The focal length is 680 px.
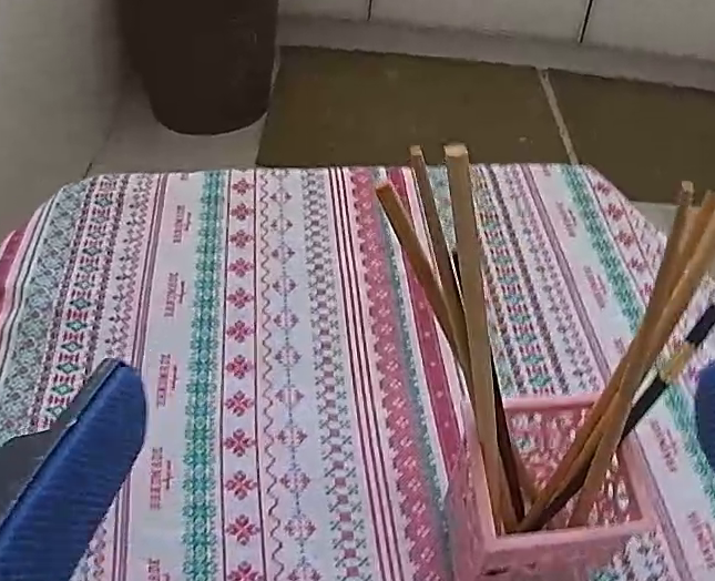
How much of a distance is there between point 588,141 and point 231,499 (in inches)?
36.89

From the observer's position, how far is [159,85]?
99.7 centimetres

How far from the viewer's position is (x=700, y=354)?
0.459 metres

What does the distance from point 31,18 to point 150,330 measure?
47.8 centimetres

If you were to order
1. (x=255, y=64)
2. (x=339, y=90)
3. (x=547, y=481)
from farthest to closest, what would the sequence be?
(x=339, y=90), (x=255, y=64), (x=547, y=481)

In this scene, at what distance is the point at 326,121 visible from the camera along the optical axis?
108.4cm

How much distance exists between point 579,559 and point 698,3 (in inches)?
45.85

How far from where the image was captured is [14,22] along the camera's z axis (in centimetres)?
65.0

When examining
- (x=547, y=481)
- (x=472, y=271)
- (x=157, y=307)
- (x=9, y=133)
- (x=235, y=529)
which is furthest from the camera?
(x=9, y=133)

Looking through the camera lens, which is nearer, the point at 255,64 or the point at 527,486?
the point at 527,486

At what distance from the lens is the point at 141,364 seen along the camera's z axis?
17.06 inches

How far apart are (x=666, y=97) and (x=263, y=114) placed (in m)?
0.784

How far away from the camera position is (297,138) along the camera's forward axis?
104.9 cm

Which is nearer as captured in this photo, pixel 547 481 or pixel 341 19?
pixel 547 481

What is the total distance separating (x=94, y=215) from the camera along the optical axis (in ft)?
1.707

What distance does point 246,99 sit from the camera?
3.414 ft

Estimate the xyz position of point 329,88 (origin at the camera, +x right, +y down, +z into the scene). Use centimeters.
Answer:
(-5.1, -34.9, 115.3)

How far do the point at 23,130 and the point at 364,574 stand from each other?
639 mm

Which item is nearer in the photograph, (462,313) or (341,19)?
(462,313)

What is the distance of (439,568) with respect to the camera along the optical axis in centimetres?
35.2

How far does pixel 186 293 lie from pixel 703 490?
369mm

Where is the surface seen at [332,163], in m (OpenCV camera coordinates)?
(-0.039, -0.190, 1.016)

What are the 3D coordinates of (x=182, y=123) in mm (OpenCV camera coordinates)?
(-281, -256, 1038)
